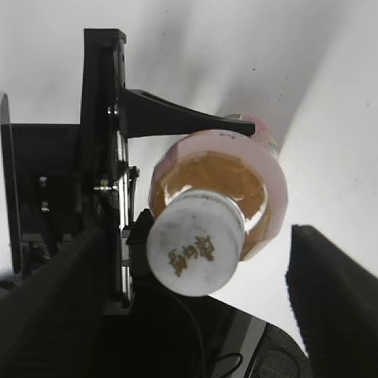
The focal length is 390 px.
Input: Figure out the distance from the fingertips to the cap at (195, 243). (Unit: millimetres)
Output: 11 mm
